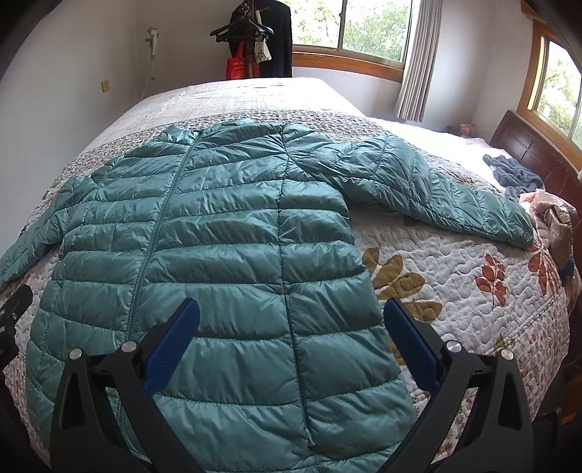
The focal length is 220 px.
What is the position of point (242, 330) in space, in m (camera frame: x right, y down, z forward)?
(-0.038, 0.071, 0.161)

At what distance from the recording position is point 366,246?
0.811ft

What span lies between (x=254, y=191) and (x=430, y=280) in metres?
0.234

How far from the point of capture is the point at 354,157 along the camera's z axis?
0.916ft

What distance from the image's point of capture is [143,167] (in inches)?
12.33

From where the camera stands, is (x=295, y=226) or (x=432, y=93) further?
(x=432, y=93)

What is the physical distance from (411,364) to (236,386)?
12.1 cm

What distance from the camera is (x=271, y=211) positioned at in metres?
0.241

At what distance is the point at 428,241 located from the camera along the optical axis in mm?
254

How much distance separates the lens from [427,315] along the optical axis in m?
0.191

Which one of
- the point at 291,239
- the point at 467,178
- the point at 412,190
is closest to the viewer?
the point at 291,239

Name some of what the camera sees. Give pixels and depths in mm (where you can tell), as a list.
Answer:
- window (364, 26)
- quilt (454, 254): 240 mm
- headboard (527, 145)

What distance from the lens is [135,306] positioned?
0.167 metres

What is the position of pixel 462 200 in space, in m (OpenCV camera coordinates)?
(0.282, -0.064, 0.289)

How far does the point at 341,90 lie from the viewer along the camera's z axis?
1.627m

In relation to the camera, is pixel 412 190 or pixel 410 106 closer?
pixel 412 190

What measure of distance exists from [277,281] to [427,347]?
0.140 m

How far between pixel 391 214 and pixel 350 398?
9.08 inches
